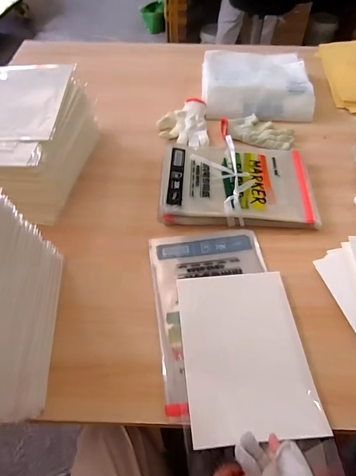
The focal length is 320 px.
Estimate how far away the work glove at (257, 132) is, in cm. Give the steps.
Opposite edges: (220, 121), (294, 140)
Physical size ≈ 20.1 cm
Size in the image = √((294 − 220)² + (140 − 121)²) = 76 px
Depth = focal length × physical size ÷ size in the image = 320 × 20.1 ÷ 76 = 84.6 cm
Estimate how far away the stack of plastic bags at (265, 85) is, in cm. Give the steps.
Opposite edges: (201, 84), (313, 88)
Physical size ≈ 33.1 cm
Size in the image = √((313 − 201)² + (88 − 84)²) = 112 px
Depth = focal length × physical size ÷ size in the image = 320 × 33.1 ÷ 112 = 94.6 cm
